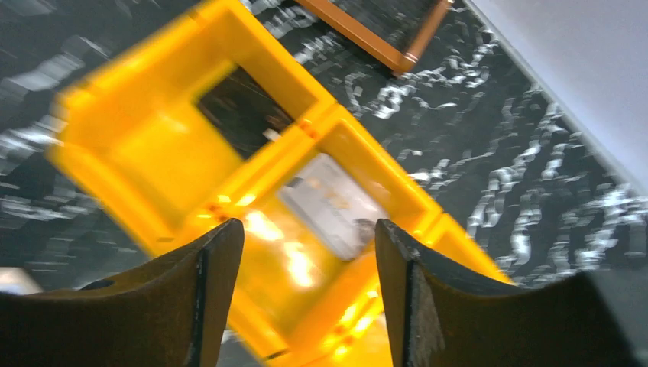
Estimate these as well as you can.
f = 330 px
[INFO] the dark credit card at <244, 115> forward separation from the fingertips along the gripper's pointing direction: 0.168 m
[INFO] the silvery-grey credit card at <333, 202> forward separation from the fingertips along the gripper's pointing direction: 0.106 m
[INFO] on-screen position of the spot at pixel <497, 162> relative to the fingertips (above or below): Above
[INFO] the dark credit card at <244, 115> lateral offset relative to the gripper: Left: 0.064 m
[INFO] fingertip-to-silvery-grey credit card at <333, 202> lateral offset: Right: 0.018 m
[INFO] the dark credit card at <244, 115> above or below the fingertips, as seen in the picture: Above
